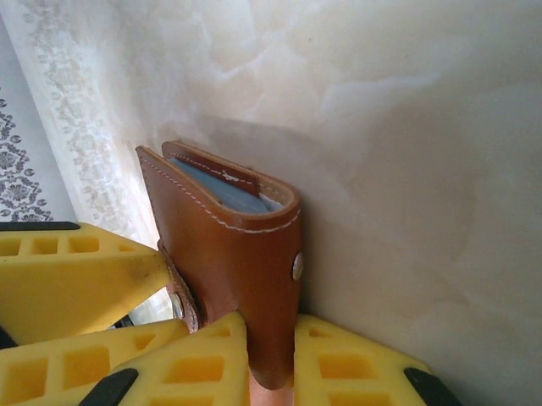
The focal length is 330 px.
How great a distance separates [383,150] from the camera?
56 mm

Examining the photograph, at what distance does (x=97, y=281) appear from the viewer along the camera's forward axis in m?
0.119

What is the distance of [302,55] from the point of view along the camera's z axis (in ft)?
0.205

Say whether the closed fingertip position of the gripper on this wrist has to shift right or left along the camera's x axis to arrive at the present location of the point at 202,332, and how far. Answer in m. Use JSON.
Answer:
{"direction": "left", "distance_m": 0.017}

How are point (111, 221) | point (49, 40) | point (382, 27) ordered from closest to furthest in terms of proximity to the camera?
point (382, 27) < point (49, 40) < point (111, 221)

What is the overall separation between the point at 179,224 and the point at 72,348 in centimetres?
4.1

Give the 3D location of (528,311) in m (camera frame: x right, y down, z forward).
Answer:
(0.036, 0.015, 0.046)

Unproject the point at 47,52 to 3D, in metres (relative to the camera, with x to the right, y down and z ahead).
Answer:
(-0.188, -0.129, 0.277)

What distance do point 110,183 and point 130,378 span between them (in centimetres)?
21.7

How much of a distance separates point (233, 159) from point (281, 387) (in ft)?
0.208

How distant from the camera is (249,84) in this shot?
78 millimetres

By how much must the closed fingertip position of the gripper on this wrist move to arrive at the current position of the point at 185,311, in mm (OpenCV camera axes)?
(-32, 3, 27)

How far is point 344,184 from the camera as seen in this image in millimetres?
65

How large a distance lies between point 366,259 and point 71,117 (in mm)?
310

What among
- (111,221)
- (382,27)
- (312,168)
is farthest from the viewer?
(111,221)

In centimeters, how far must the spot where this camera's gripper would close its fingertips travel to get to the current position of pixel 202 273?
2.6

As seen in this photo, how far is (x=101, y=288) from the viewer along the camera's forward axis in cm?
12.0

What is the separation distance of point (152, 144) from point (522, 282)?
0.455 ft

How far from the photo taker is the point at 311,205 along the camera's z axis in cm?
7.5

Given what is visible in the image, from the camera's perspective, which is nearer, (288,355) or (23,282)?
(288,355)

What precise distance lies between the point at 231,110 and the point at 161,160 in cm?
2.7

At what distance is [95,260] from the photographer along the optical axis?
11.5 centimetres

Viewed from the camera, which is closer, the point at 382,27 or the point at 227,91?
the point at 382,27

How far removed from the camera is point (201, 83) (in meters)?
0.095

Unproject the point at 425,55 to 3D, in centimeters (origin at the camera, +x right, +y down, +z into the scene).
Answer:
(2.1, -2.1, 4.5)

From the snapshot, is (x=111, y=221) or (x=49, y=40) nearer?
(x=49, y=40)

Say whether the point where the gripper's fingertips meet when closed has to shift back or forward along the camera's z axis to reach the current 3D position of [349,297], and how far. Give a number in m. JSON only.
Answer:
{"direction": "back", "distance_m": 0.018}
